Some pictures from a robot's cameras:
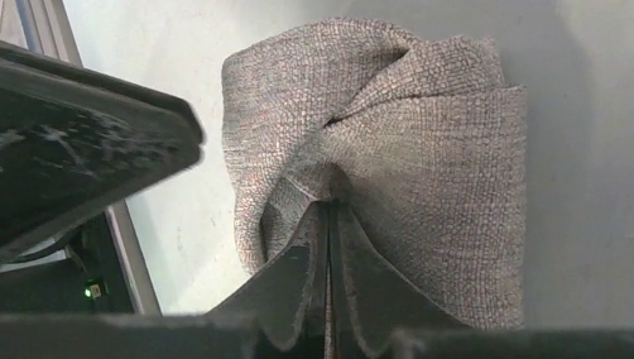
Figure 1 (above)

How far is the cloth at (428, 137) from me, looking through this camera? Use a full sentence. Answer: The distance between the camera and the cloth at (428, 137) comes out to 10.7 centimeters.
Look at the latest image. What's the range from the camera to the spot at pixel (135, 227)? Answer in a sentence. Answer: From where the picture was taken, the spot at pixel (135, 227) is about 30.0 centimeters away.
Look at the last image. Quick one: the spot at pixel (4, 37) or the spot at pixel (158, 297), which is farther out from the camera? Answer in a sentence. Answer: Seen from the camera, of the spot at pixel (158, 297) and the spot at pixel (4, 37) the further one is the spot at pixel (4, 37).
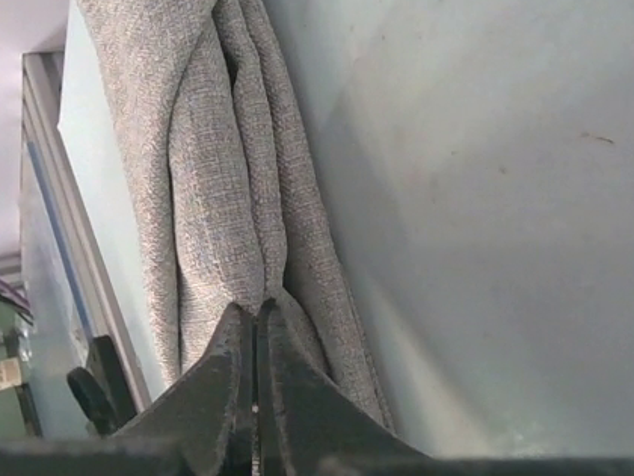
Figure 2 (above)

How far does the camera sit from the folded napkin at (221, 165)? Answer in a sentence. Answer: The range from the camera to the folded napkin at (221, 165) is 14.7 centimeters.
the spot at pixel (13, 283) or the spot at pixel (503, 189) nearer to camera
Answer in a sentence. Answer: Between the spot at pixel (13, 283) and the spot at pixel (503, 189), the one closer to the camera is the spot at pixel (503, 189).
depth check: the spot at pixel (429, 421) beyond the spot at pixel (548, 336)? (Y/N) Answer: Y
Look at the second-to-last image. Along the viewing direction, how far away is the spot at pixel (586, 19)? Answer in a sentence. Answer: Measured from the camera, the spot at pixel (586, 19) is 10.0 centimeters away.
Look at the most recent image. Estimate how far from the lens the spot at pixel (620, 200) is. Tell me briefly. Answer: The depth of the spot at pixel (620, 200) is 9.5 centimeters.
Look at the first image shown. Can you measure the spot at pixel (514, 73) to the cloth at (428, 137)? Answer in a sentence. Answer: distance from the spot at pixel (514, 73) to the cloth at (428, 137) is roughly 2.6 centimeters
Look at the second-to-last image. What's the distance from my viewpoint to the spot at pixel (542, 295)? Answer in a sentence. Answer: The camera sees the spot at pixel (542, 295) at a depth of 11.6 centimeters.
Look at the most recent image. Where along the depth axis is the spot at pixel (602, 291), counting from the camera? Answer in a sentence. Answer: The scene depth at the spot at pixel (602, 291) is 10.0 centimeters.
